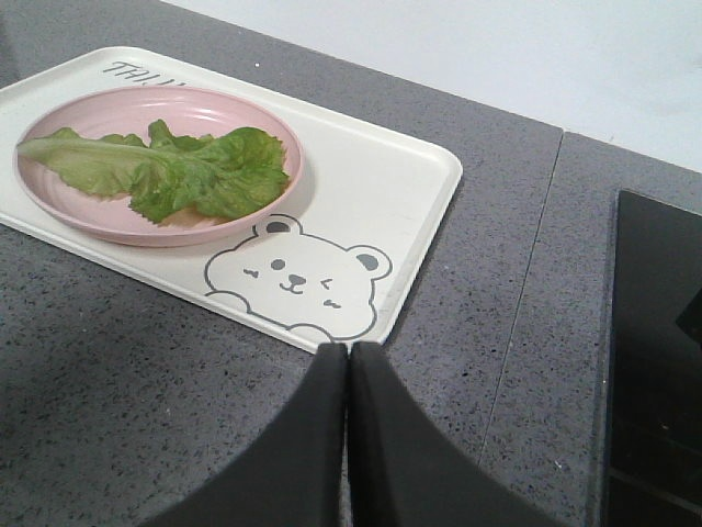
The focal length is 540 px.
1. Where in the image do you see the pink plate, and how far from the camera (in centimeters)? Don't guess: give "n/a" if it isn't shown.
column 66, row 198, 37 cm
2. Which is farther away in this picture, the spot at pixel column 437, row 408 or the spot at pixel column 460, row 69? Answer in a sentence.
Of the pair the spot at pixel column 437, row 408 and the spot at pixel column 460, row 69, the one farther out is the spot at pixel column 460, row 69.
